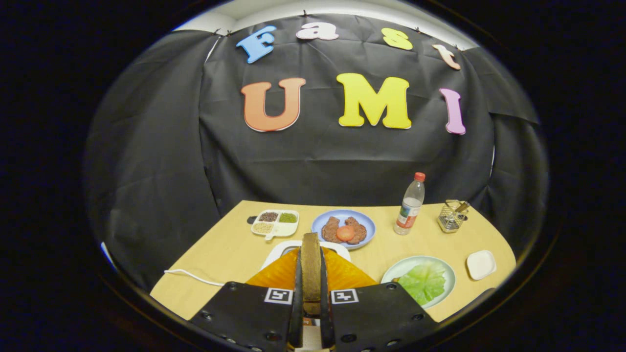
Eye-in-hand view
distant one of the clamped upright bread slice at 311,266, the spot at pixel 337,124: The spot at pixel 337,124
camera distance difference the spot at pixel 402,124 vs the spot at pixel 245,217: 3.8 in
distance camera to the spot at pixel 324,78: 23.7 in
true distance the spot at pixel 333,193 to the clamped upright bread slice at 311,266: 27.0 in
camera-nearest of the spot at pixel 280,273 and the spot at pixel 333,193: The spot at pixel 280,273
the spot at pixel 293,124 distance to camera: 26.9 in
